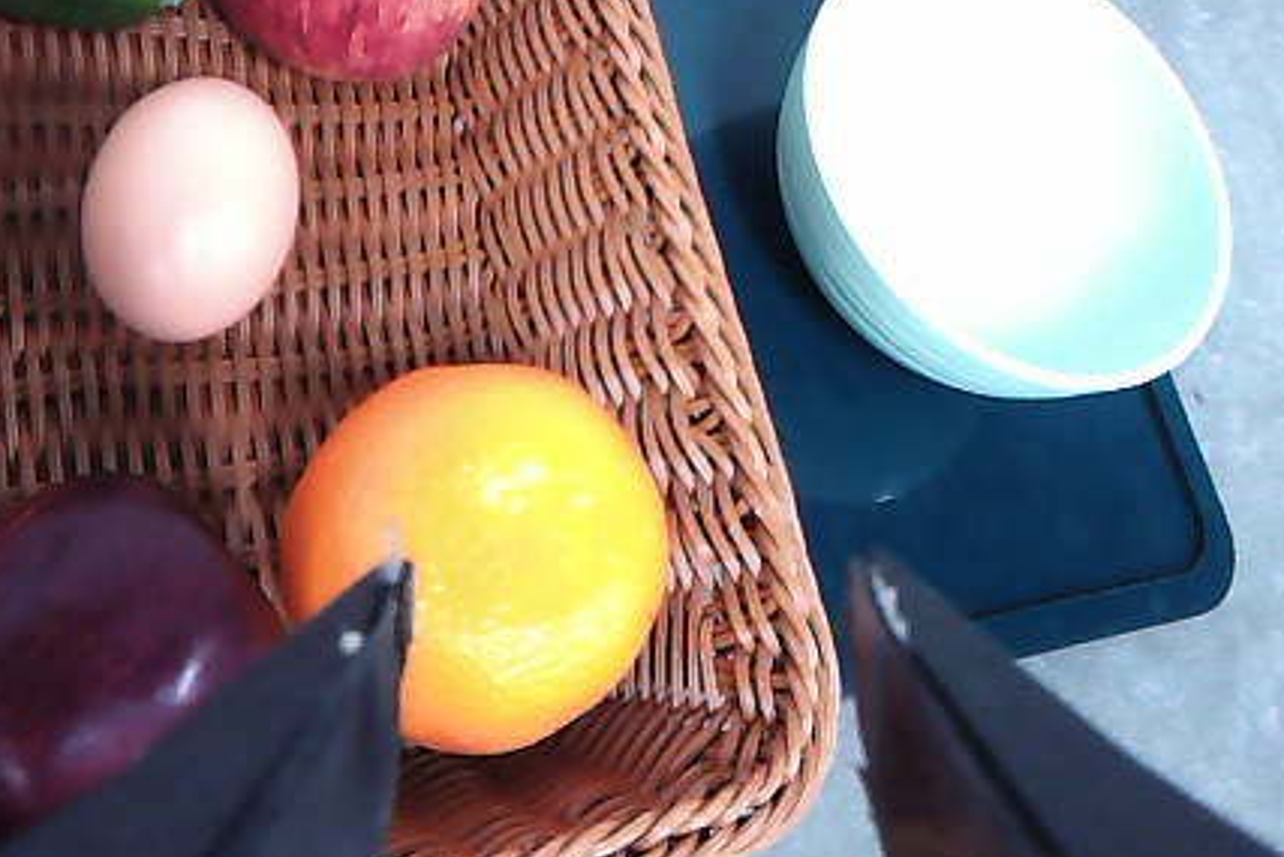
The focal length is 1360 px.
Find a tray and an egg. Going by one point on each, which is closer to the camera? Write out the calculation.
Tray: at (1065, 515), depth ≈ 40.8 cm
Egg: at (190, 205), depth ≈ 28.2 cm
Comparison: 28.2 < 40.8
Closer to the camera: egg
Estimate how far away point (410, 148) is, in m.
0.356
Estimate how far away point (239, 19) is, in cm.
32.5
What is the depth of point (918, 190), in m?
0.429
